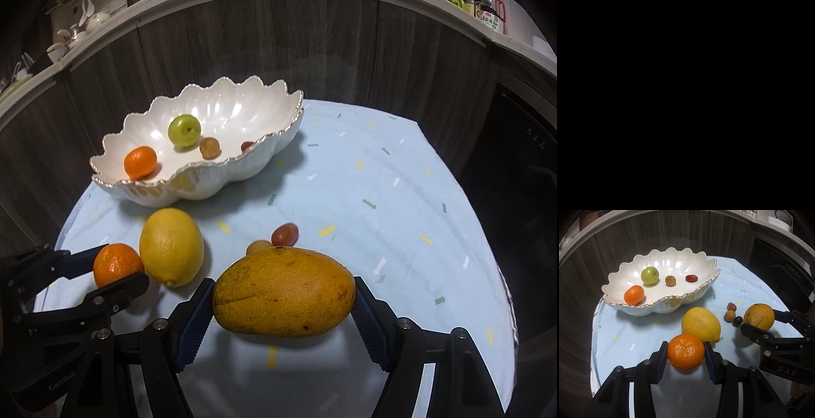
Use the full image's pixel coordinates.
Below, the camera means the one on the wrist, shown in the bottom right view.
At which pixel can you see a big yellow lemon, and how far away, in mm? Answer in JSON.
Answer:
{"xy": [701, 324], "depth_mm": 128}

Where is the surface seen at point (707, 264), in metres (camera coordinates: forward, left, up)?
(0.227, -0.056, 0.144)

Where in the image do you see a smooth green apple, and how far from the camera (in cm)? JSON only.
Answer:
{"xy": [650, 275], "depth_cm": 21.4}

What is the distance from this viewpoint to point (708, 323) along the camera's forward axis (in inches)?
5.03

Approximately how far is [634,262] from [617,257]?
229 millimetres

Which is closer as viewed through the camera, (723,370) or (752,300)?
(723,370)

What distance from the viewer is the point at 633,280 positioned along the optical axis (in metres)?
0.250

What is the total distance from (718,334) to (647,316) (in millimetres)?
137

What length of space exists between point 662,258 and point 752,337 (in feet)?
1.109

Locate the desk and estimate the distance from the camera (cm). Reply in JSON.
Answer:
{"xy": [622, 331], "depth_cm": 16.6}

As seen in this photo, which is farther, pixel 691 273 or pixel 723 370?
pixel 691 273

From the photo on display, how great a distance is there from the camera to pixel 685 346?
101 millimetres

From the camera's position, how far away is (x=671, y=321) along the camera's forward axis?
18.2 centimetres

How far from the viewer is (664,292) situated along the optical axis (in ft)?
0.735

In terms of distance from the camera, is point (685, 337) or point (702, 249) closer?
point (685, 337)

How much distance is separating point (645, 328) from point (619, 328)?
62mm

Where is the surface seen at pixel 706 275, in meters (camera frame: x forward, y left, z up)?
(0.220, -0.051, 0.107)

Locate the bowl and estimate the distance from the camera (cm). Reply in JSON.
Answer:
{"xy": [661, 299], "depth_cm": 11.8}

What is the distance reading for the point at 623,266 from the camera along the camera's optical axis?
0.229 metres

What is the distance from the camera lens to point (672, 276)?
225 millimetres

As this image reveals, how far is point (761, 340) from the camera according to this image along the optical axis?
0.271ft
